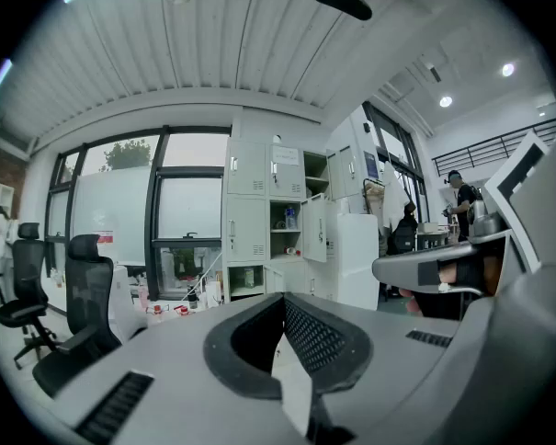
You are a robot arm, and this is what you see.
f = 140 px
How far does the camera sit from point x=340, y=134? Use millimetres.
1875
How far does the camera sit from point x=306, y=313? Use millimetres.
76
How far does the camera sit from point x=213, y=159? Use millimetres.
1605
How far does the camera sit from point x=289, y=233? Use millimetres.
1294
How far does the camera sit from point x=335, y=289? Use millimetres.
1067
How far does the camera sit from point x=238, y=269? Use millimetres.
1078
